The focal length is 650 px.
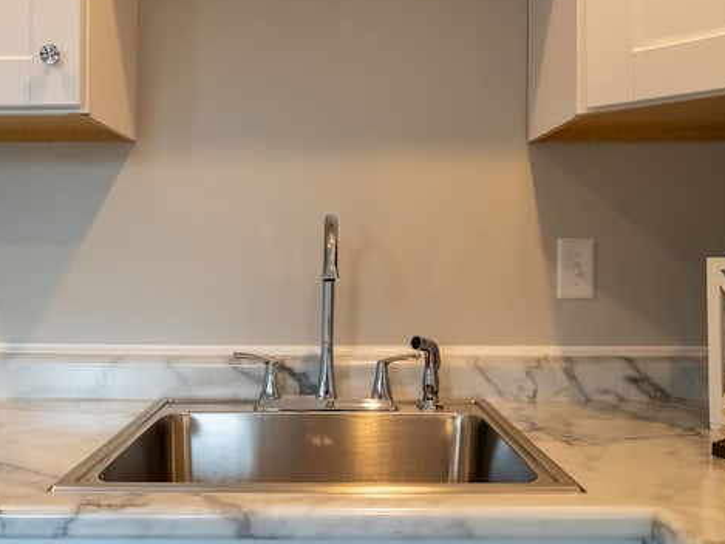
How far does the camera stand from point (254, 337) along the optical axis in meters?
1.30

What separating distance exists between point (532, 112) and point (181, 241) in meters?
0.74

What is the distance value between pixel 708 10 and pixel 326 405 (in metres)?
0.85

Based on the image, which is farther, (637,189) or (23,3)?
(637,189)

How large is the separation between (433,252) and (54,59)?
76cm

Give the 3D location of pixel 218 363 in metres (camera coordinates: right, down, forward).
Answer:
(-0.28, 0.18, 1.25)

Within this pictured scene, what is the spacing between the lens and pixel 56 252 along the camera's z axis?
1.26m

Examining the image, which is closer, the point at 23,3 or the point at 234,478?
the point at 23,3

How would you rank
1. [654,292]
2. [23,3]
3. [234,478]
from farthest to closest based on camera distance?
[654,292] → [234,478] → [23,3]

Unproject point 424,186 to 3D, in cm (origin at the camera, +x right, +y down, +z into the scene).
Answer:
(12, -17, 132)

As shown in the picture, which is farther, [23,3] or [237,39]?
[237,39]

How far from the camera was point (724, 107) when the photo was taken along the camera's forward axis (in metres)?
1.09

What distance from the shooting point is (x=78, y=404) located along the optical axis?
1.20 meters

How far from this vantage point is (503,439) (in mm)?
1059

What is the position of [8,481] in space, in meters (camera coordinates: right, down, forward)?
(-0.43, 0.26, 0.78)

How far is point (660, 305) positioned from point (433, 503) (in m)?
0.81

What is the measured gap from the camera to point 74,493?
2.44 ft

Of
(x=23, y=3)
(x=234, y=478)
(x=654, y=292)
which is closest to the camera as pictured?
(x=23, y=3)

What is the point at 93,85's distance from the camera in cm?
103

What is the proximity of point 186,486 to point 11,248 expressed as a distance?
29.4 inches

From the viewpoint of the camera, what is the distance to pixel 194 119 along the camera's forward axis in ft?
4.20

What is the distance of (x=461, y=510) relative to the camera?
2.42 feet

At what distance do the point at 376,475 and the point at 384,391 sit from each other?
0.48 ft
